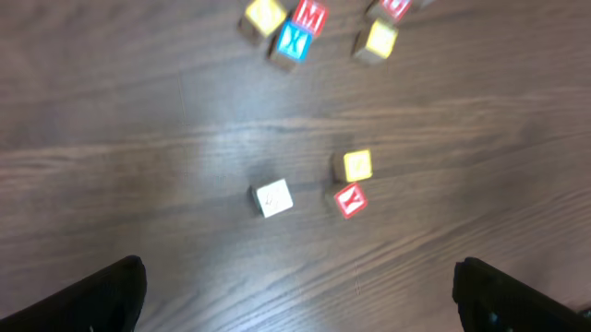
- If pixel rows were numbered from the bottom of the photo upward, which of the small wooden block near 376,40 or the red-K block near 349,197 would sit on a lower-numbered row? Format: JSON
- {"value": "the red-K block"}
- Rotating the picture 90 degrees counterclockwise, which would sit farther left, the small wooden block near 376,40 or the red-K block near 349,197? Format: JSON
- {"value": "the small wooden block"}
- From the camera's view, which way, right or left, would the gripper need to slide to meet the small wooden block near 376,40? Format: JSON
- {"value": "right"}
